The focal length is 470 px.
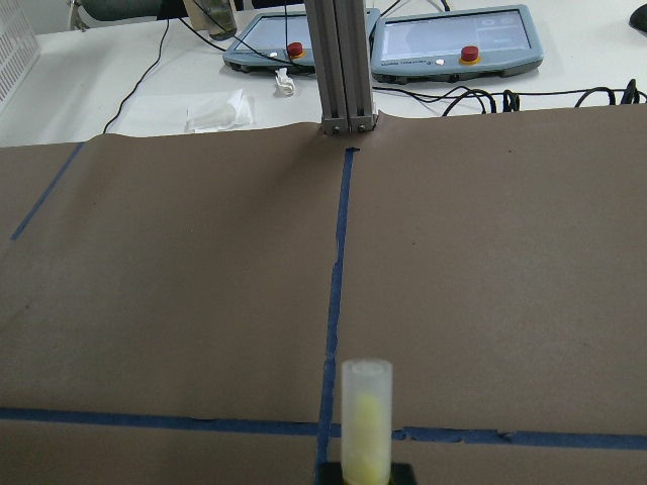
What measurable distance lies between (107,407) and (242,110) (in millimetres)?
607

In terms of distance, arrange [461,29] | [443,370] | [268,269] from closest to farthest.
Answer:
[443,370], [268,269], [461,29]

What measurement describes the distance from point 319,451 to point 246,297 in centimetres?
16.3

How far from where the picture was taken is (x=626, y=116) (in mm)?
546

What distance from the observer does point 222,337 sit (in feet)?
1.387

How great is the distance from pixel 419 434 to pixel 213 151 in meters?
0.442

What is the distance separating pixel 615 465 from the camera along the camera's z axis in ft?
1.014

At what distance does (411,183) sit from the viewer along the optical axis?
20.61 inches

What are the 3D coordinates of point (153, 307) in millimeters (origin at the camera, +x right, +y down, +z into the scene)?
(-168, 66, 460)

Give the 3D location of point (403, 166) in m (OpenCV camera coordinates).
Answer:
(0.094, -0.087, 0.545)

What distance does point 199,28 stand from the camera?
111.3 centimetres

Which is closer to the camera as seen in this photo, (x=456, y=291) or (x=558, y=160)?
(x=456, y=291)

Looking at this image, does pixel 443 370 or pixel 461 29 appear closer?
pixel 443 370

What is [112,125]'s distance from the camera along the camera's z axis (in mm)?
911

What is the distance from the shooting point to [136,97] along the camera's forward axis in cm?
97.2

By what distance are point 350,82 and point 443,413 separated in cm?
37.7

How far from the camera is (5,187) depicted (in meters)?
0.641

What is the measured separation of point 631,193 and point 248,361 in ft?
1.338

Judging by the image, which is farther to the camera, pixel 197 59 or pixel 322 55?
pixel 197 59

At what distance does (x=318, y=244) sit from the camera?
48.4 cm

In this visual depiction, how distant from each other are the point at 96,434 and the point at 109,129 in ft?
2.239

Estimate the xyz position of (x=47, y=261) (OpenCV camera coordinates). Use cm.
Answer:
(-31.4, 2.3, 52.8)

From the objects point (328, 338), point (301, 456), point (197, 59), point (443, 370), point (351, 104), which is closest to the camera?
point (301, 456)
